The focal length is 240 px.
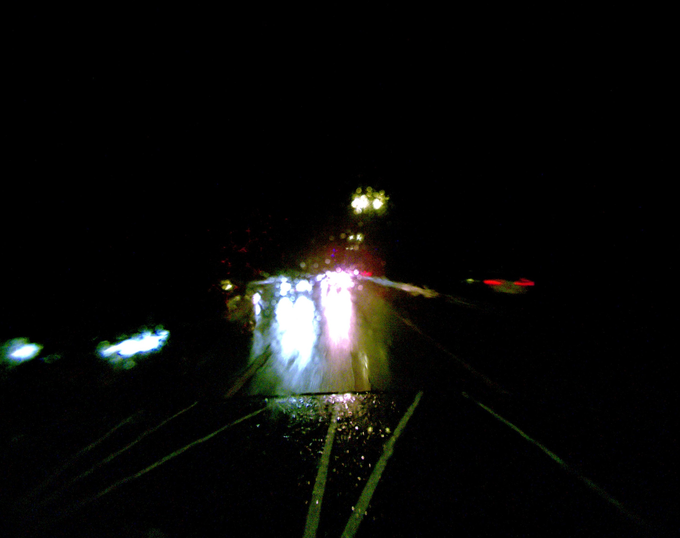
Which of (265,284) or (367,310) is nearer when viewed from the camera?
(367,310)

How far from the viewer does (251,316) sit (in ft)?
21.7

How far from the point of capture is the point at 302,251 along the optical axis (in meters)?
53.3

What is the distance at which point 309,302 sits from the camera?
13.2 m

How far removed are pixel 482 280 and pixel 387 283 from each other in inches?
369

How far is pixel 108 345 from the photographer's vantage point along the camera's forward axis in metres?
2.94

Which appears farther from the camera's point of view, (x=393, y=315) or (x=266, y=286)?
(x=266, y=286)

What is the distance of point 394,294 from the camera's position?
1491 centimetres

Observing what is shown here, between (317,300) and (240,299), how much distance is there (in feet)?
27.3

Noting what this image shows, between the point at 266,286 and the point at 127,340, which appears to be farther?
the point at 266,286

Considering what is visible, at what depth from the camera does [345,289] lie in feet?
74.7

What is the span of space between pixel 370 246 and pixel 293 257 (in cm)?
2408

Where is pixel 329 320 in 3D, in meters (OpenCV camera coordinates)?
(-0.41, 1.71, 8.44)

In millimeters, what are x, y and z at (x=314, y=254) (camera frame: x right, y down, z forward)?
(-8893, -5646, 78083)

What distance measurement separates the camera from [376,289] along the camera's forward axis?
19.8 metres

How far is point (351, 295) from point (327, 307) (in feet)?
16.2

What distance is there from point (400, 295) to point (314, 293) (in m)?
7.19

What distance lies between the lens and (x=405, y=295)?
1302 cm

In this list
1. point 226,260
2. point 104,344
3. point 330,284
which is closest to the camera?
point 104,344

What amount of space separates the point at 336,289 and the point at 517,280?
15.3 meters

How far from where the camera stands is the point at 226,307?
5276 mm

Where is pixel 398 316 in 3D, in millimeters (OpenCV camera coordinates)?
(2078, 1620, 8661)

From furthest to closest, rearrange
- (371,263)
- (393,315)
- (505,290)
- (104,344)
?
1. (371,263)
2. (505,290)
3. (393,315)
4. (104,344)
